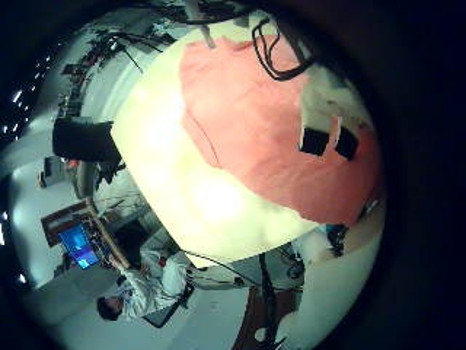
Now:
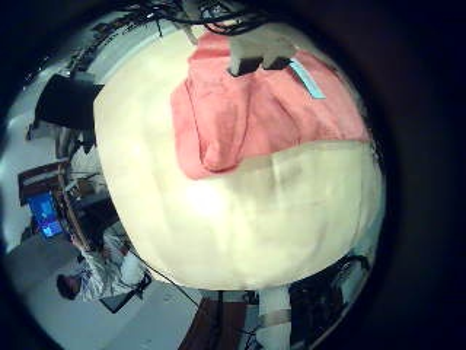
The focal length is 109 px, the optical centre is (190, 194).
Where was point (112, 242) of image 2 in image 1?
[150, 257]
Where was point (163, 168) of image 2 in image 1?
[183, 156]
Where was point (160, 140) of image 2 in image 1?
[176, 139]
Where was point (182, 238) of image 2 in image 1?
[211, 205]
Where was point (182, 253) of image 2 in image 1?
[215, 220]
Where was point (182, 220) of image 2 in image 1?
[207, 189]
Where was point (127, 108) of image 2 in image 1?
[144, 128]
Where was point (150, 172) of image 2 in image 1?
[174, 163]
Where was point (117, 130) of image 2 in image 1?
[141, 145]
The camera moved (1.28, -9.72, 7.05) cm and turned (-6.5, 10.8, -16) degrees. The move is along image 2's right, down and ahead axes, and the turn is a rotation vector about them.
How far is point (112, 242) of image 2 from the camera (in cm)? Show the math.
In image 1: (150, 257)
Lens distortion: too large to triangulate
Estimated depth ≈ 85.3 cm
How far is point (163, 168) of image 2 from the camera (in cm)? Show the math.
In image 1: (183, 156)
Lens distortion: small
With the camera's turn undone = (183, 156) rotated by (6.5, -10.8, 16) degrees = (175, 137)
Shift in y = 137 - 168 = -31 px
Pixels from centre = 137 - 194 = -57 px
Depth = (focal length × move down - pixels from centre × move ahead) / shift = (109 × (-9.72) - (-57) × 7.05) / (-31) = (-1059.48 - (-401.85)) / (-31) = -657.63 / (-31) = 21.2 cm
